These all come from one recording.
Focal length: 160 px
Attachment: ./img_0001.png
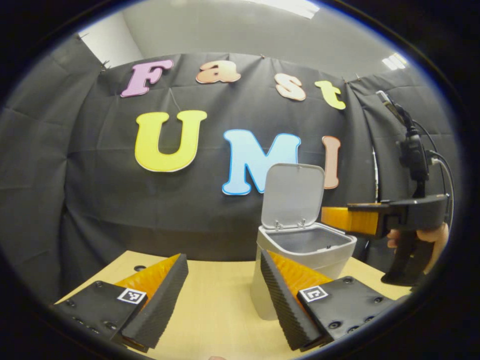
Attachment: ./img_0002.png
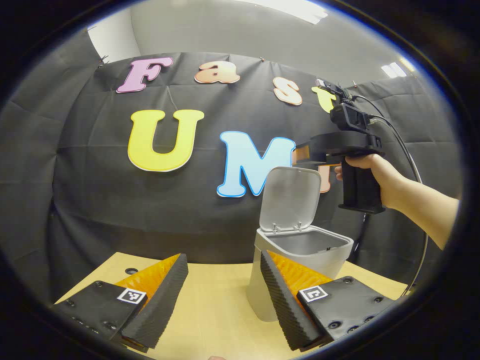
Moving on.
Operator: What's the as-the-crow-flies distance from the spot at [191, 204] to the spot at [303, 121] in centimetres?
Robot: 73.6
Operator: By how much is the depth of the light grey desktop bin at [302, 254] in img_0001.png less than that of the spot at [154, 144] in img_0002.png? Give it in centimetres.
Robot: 35.4
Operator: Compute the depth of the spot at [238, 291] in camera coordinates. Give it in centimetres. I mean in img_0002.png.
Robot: 41.7
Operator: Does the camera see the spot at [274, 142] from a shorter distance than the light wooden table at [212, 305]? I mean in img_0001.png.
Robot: No.
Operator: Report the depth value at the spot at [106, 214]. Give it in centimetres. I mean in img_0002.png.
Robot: 49.5
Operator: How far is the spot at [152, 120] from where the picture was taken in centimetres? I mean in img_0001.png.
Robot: 59.3
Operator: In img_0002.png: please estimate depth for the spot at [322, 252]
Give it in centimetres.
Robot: 22.9
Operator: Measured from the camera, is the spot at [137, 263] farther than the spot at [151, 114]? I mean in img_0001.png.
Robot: No.
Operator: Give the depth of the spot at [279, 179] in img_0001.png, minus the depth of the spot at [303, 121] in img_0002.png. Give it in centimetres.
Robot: -36.2
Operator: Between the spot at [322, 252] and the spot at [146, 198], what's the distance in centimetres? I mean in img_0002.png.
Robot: 61.3
